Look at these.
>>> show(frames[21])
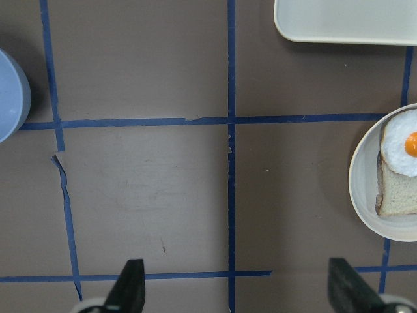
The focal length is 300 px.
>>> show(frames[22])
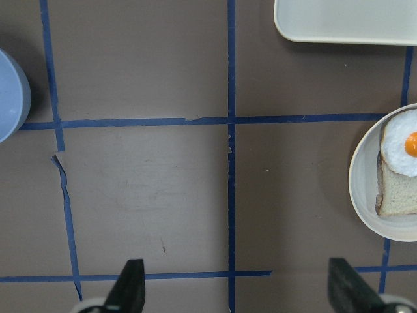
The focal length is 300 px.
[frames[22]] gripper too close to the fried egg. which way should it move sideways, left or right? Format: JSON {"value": "left"}
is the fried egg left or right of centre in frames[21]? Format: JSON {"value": "right"}
